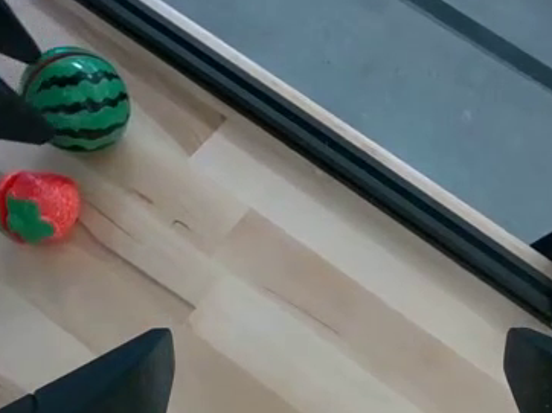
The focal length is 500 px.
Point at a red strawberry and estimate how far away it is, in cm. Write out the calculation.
Pixel: (32, 200)
Endpoints: (32, 172), (32, 243)
Span in pixels = 243 - 172 = 71 px
Real span ≈ 4.0 cm
Depth = focal length · real span / span in pixels = 500 · 4.0 / 71 = 28.2 cm
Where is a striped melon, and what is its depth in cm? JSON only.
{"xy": [73, 89], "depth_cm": 28.5}
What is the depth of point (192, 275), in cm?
31.4
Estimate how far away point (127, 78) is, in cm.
35.2
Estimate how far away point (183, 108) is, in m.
0.350
